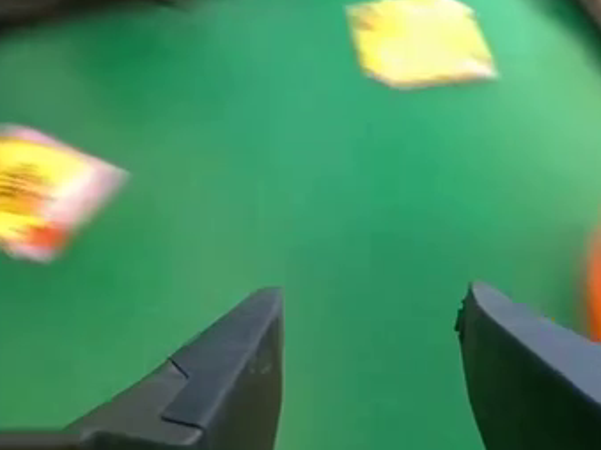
camera-to-spot at pixel (256, 238) distance: 363 mm
straight-line distance the spot at pixel (256, 238) to the spot at pixel (137, 250): 74 mm
the spot at pixel (137, 250) camera distance: 363 mm
the spot at pixel (371, 431) camera distance: 305 mm
camera depth of the spot at pixel (334, 387): 317 mm
the spot at pixel (132, 114) depth from viewpoint: 416 mm
